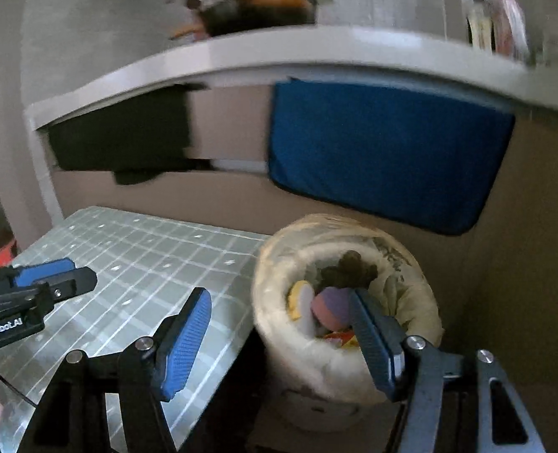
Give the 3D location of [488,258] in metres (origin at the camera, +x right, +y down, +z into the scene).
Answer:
(0.371, 0.057, 0.345)

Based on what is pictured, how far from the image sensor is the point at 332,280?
1.335 feet

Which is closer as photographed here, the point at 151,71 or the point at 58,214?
the point at 151,71

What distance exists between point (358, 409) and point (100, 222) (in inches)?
26.51

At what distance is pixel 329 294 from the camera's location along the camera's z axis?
368 mm

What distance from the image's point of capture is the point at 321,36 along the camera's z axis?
0.265 metres

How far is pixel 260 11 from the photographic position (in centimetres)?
44.2

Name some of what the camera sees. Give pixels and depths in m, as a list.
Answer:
- bag-lined trash bin (323, 359): 0.233 m
- green checked table (134, 258): 0.419 m
- blue towel (386, 153): 0.339 m
- purple sponge (331, 306): 0.353 m

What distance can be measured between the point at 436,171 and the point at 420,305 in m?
0.192

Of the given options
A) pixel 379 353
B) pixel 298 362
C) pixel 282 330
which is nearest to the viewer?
pixel 379 353

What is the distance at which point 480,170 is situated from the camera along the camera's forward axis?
0.966 feet

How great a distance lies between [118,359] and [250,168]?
1.320 feet

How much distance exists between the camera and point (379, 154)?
1.125ft

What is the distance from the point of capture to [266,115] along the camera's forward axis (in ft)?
1.224

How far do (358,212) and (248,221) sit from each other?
202mm

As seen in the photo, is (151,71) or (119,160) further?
(119,160)

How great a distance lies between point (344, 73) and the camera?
32.7cm

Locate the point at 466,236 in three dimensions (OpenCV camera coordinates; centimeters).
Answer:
(32.0, 1.8, 35.6)
